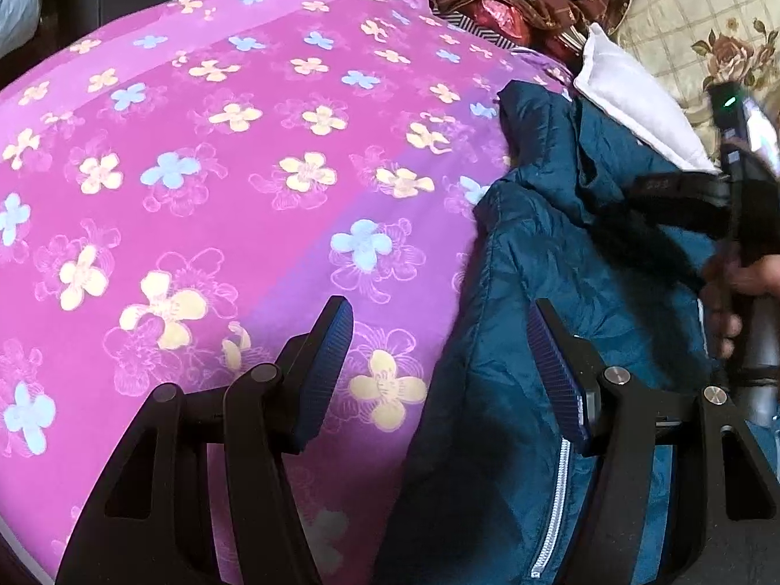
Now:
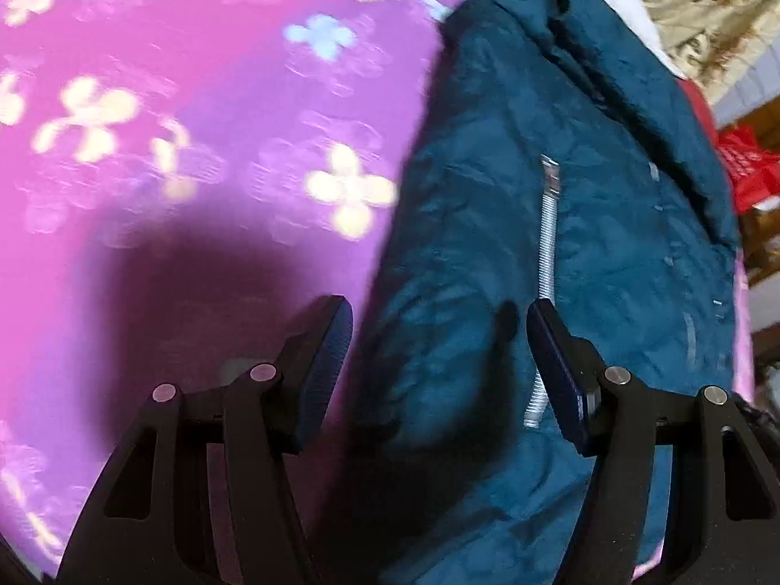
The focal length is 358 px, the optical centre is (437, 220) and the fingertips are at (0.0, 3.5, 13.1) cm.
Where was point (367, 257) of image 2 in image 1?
[399, 445]
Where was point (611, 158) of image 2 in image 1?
[641, 322]
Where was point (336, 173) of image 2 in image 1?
[376, 376]
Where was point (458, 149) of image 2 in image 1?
[481, 353]
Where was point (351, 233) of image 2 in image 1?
[386, 426]
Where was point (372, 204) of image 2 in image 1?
[405, 402]
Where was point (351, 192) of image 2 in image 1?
[388, 391]
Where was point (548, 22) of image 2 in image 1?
[577, 190]
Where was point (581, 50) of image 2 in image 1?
[609, 212]
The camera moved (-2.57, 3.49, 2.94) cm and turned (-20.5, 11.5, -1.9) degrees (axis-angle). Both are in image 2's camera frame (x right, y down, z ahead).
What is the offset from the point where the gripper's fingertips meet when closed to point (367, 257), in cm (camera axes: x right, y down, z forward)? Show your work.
Match in image 1: (399, 445)
Lens distortion: too large to triangulate
Estimated depth ~ 14.0 cm
Right of the camera = (x - centre x) * depth / focal length = (367 - 437) * 14.0 / 358 = -2.7 cm
Down from the camera = (y - centre y) * depth / focal length = (257 - 220) * 14.0 / 358 = 1.4 cm
From the fingertips = (right, down, depth) - fingertips = (-2.7, 1.4, 14.0) - (0.0, 3.5, 13.1) = (-2.7, -2.1, 0.9) cm
If I closed now, would that point be between the fingertips? maybe
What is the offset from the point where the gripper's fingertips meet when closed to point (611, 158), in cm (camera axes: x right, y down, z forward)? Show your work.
Match in image 1: (641, 322)
Lens distortion: too large to triangulate
Estimated depth ~ 24.8 cm
Right of the camera ~ 13.3 cm
Down from the camera ~ -4.8 cm
From the fingertips = (right, down, depth) - fingertips = (13.3, -4.8, 24.8) - (0.0, 3.5, 13.1) = (13.3, -8.3, 11.7) cm
If I closed now, would that point be between the fingertips? no
